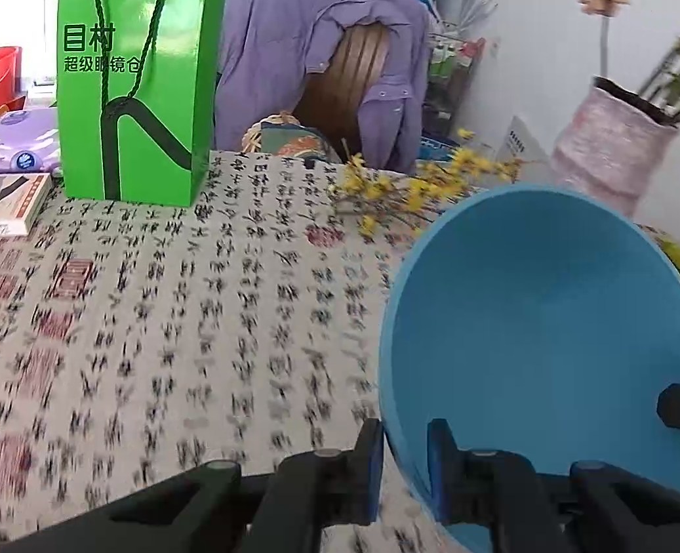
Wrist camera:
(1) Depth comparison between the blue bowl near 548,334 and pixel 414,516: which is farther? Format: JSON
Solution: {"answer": "pixel 414,516"}
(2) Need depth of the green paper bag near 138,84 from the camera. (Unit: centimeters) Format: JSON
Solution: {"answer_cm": 45.5}
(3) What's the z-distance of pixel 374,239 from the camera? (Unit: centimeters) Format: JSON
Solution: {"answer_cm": 57.9}
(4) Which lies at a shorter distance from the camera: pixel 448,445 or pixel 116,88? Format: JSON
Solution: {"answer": "pixel 448,445"}
